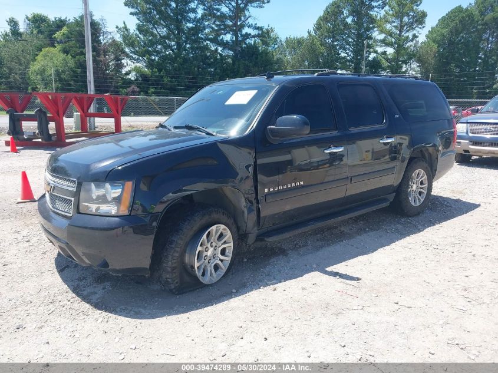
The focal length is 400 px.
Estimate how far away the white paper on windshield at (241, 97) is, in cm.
432.8
